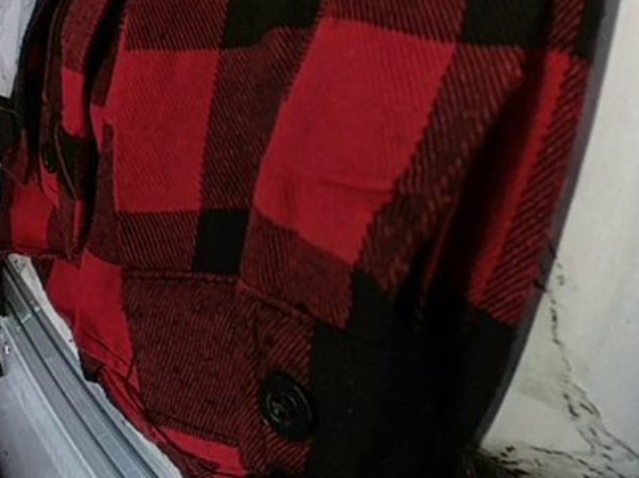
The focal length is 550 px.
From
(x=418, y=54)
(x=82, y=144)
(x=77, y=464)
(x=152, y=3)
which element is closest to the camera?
(x=418, y=54)

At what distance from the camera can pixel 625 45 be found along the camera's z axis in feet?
0.22

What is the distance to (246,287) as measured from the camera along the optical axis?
3.70 inches

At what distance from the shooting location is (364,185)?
0.249ft

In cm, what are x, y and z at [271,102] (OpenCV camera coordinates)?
(-0.9, -2.5, 9.9)

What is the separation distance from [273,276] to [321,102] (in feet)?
0.09

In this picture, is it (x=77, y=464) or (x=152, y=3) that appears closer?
(x=152, y=3)

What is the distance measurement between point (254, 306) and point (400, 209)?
0.03m

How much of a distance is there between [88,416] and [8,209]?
10.9 centimetres

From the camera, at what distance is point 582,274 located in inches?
3.01

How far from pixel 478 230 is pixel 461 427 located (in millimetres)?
35

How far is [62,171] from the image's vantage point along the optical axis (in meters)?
0.17

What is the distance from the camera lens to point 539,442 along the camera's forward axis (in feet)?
0.28

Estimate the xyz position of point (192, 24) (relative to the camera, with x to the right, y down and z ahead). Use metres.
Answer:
(-0.029, -0.047, 0.113)

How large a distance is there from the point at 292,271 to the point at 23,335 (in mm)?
323

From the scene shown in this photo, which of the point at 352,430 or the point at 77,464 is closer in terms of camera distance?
the point at 352,430

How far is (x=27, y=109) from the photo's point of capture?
20.9 cm

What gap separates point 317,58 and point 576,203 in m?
0.04

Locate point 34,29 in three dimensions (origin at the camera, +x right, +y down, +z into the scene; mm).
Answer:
(-116, -82, 190)

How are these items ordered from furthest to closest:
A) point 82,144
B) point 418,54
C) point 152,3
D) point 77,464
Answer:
point 77,464
point 82,144
point 152,3
point 418,54

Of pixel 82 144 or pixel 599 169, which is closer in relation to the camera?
pixel 599 169

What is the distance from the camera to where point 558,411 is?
8.1cm

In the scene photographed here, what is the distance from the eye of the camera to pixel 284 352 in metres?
0.09
